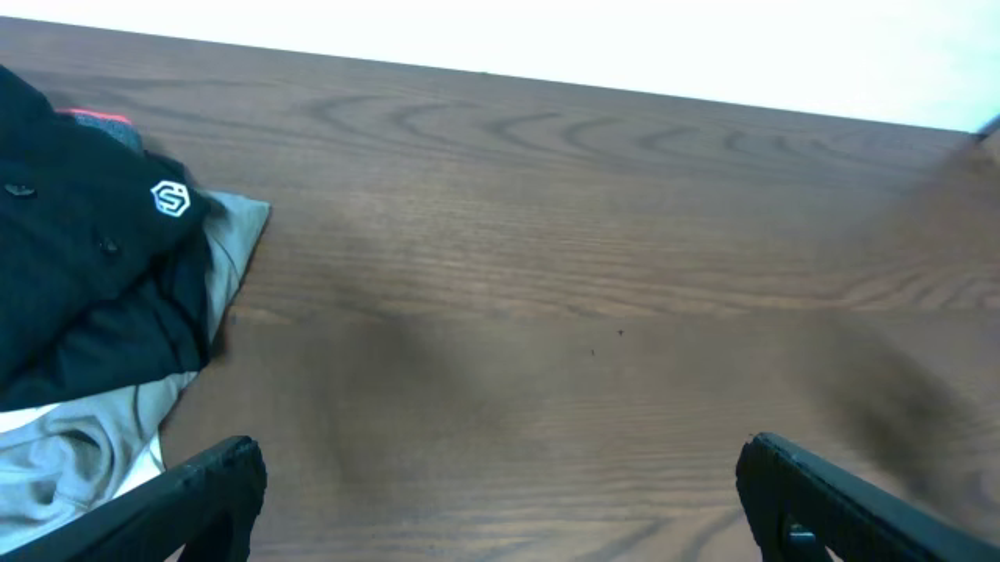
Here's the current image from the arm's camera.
Is the garment at (102, 211) to the gripper's left or to its right? Answer in a sentence. To bring the tool in line with the garment at (102, 211), nudge it left.
how far away is the garment at (102, 211) from the camera in this shot
I need it in inches. Answer in a sentence. From where the picture was taken, the garment at (102, 211) is about 11.0 in away.
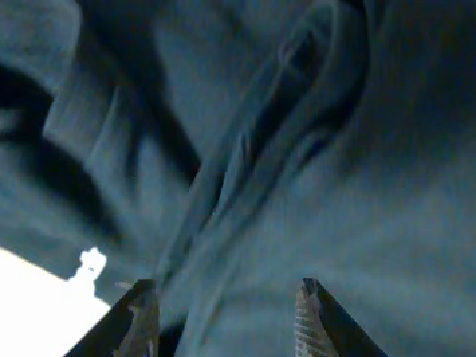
Is the garment at (158, 113) to the gripper's left or to its right? Answer in a sentence. To bring the tool in line with the garment at (158, 113), nudge it left.
how far away is the garment at (158, 113) from the camera in this shot
I need it in inches. Answer in a sentence. From where the picture was taken, the garment at (158, 113) is about 6.8 in away.
